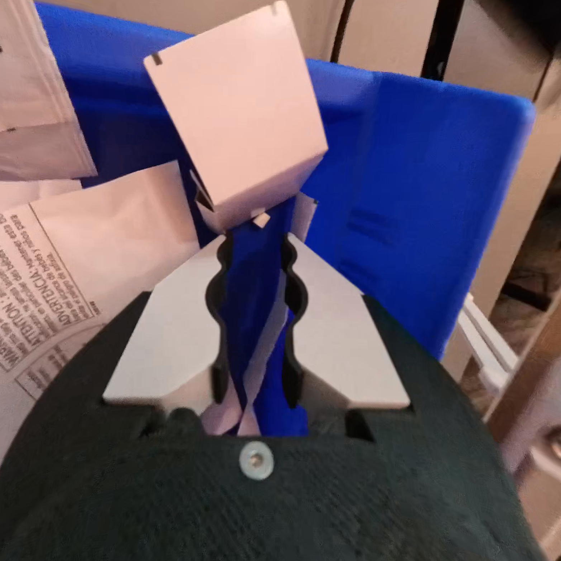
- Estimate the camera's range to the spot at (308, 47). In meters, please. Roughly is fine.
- 0.14 m from the camera.
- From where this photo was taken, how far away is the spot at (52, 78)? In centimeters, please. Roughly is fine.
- 7 cm, roughly.
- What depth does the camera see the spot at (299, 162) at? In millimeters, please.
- Depth: 102 mm.
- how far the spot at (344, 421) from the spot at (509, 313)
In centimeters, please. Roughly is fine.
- They're about 229 cm apart.
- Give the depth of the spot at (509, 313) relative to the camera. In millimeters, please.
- That's 1896 mm.
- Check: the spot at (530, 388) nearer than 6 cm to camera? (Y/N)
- N
